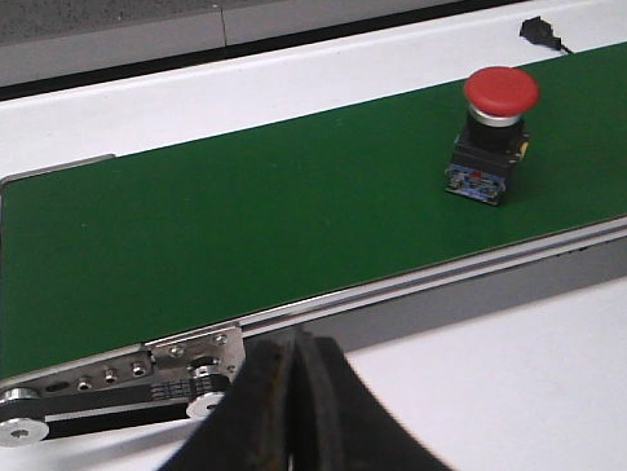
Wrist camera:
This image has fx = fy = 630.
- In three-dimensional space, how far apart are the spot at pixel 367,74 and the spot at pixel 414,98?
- They're about 14.6 cm apart.
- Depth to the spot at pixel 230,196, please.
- I'd say 40.1 cm.
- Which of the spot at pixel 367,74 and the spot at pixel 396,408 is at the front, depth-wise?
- The spot at pixel 396,408 is closer.
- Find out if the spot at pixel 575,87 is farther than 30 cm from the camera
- Yes
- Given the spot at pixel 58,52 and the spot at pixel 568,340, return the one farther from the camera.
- The spot at pixel 58,52 is the more distant one.
